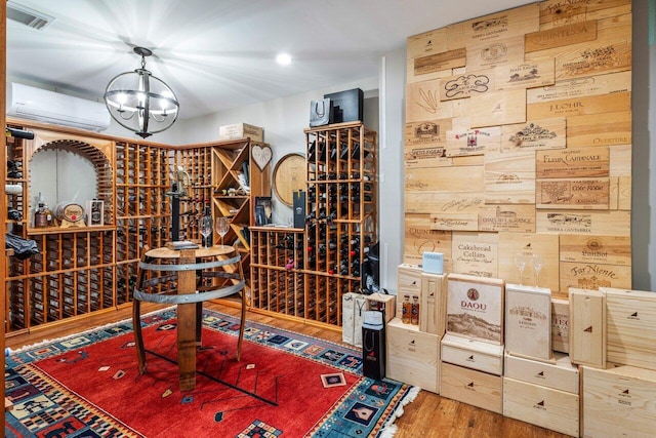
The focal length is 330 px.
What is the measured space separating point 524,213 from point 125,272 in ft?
14.7

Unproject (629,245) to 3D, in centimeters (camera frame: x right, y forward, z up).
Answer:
(185, 204, -16)

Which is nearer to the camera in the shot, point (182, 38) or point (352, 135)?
point (182, 38)

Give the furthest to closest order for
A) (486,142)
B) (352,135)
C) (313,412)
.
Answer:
(352,135)
(486,142)
(313,412)

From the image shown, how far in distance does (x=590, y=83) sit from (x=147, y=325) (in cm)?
428

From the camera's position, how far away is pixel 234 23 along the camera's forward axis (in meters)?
2.50

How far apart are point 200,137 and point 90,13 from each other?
285 cm

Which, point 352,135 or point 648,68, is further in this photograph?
point 352,135

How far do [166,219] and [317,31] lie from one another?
3.32 metres

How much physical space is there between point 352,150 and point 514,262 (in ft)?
5.81

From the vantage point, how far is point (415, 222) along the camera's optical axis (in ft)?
8.87

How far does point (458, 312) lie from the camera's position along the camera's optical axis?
2322 mm

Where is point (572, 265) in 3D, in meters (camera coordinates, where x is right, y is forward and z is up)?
(1.60, 2.17, -0.30)

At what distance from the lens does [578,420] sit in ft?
6.08

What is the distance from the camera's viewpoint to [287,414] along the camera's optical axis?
201 cm

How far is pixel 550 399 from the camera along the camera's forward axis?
1.91 meters

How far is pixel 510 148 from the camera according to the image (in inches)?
92.0

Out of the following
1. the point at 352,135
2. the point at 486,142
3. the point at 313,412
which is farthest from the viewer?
the point at 352,135

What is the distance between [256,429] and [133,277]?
328 cm

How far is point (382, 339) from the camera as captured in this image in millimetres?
2439

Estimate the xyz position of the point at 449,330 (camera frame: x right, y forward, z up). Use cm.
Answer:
(86, 236, -79)

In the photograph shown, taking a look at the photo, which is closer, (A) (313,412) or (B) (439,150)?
(A) (313,412)

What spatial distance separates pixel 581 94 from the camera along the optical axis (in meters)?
2.13
